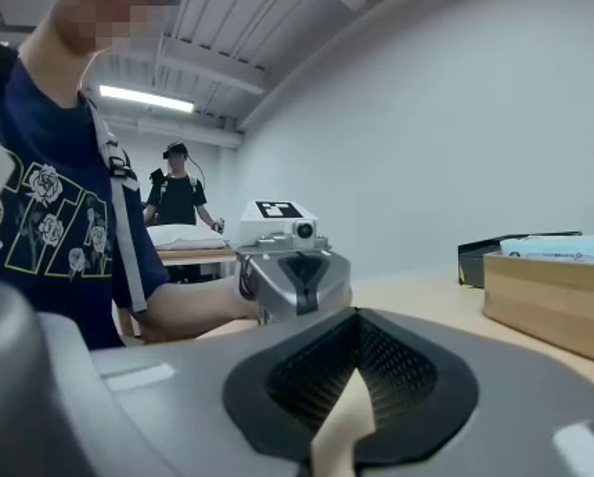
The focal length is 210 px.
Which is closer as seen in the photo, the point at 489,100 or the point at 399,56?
the point at 489,100

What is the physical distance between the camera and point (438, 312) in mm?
253

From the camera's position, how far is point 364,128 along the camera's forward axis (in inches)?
58.09

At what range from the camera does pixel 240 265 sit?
0.22 metres

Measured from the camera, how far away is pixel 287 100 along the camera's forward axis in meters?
2.48

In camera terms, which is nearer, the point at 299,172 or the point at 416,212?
the point at 416,212

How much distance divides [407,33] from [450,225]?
5.087ft

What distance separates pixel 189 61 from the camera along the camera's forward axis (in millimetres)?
2199

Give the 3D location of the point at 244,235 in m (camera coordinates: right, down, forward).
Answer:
(-0.058, -0.003, 0.237)

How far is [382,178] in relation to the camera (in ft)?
4.57

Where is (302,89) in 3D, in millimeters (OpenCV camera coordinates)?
(-23, -1793, 2182)

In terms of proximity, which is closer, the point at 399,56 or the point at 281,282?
the point at 281,282

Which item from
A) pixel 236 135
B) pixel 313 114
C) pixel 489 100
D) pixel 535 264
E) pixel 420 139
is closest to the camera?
pixel 535 264

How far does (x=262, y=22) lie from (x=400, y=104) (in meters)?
2.14

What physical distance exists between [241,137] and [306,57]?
7.993 feet

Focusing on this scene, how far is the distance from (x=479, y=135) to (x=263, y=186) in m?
2.76

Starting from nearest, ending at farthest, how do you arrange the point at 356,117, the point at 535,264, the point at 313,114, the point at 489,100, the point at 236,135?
the point at 535,264 < the point at 489,100 < the point at 356,117 < the point at 313,114 < the point at 236,135

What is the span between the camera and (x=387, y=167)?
1.35 m

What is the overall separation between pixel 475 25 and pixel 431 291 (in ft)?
5.55

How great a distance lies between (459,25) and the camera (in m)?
0.66

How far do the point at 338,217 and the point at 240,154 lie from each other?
2974 millimetres

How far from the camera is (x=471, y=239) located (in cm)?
92.0

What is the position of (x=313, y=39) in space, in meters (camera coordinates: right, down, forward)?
(0.041, -2.315, 1.824)
